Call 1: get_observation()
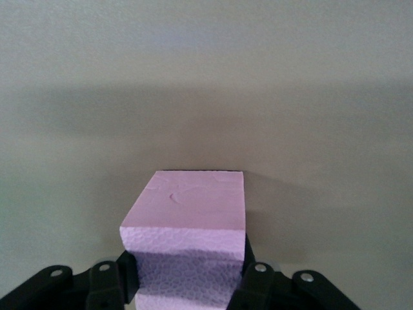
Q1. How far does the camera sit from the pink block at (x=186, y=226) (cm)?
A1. 11.7 centimetres

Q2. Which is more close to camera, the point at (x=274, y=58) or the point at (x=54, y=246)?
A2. the point at (x=274, y=58)

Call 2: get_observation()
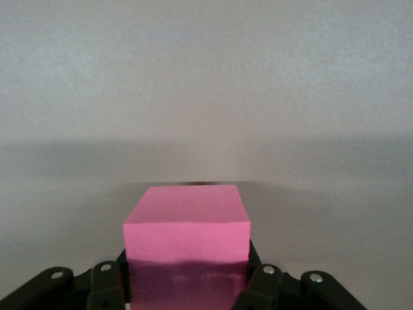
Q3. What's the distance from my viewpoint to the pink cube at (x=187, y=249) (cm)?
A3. 11.7 centimetres

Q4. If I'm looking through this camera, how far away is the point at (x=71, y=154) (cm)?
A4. 20.4 centimetres

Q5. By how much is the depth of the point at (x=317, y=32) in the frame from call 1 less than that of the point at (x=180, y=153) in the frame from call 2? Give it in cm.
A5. 7.0 centimetres

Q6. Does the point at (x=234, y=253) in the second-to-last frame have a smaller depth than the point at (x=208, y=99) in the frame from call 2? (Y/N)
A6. Y

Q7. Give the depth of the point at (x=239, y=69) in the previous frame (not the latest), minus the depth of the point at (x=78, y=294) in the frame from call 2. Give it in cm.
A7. 3.8 centimetres

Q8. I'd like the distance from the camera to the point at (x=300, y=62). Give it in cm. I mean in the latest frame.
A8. 18.1 centimetres

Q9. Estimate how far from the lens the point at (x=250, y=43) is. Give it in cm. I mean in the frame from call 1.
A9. 13.5 centimetres

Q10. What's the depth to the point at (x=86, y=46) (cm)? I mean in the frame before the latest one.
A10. 14.5 centimetres

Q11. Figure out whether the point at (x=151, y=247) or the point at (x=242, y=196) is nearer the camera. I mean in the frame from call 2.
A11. the point at (x=151, y=247)

